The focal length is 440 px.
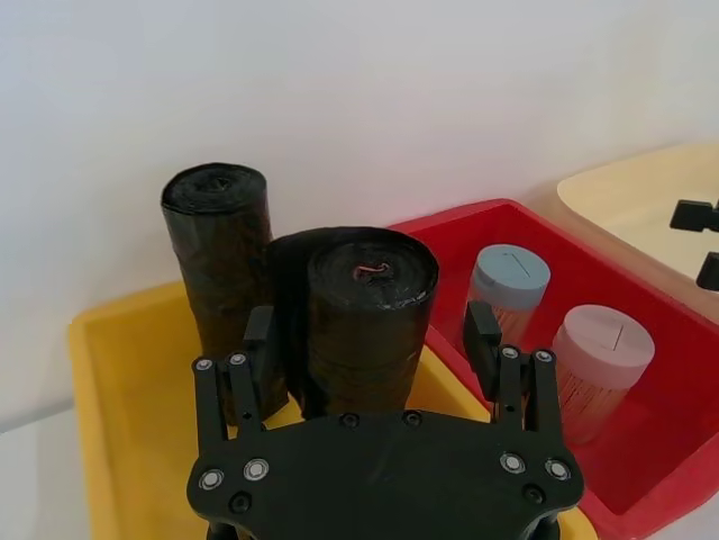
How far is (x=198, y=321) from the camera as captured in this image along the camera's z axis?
0.237 metres

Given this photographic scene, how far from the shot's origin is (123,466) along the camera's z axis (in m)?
0.239

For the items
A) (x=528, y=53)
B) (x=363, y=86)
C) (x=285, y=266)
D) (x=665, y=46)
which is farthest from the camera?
(x=665, y=46)

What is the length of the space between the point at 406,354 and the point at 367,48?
20.0cm

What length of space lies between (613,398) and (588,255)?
13.6 cm

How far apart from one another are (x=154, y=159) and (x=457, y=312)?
10.50 inches

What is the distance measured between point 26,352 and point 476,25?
0.371 m

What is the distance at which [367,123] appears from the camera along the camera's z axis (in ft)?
1.002

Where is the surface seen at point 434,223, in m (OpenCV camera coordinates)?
(0.066, -0.042, 0.386)

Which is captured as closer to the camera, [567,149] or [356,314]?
[356,314]

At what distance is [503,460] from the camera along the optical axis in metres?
0.104

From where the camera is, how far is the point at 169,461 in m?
0.274

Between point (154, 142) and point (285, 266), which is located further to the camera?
point (154, 142)

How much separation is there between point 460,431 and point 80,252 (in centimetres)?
25.1

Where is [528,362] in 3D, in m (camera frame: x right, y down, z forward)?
(0.058, 0.031, 0.149)

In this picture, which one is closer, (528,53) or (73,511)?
(73,511)

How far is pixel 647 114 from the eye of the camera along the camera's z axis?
493mm

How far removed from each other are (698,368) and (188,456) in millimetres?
346

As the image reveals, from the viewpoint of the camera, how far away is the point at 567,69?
0.385 metres

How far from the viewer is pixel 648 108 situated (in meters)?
0.489

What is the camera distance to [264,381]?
149 millimetres

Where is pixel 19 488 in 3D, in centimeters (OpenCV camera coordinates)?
(-20.6, 13.2, 26.6)

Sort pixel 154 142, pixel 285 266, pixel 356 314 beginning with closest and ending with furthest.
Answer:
pixel 356 314 < pixel 285 266 < pixel 154 142
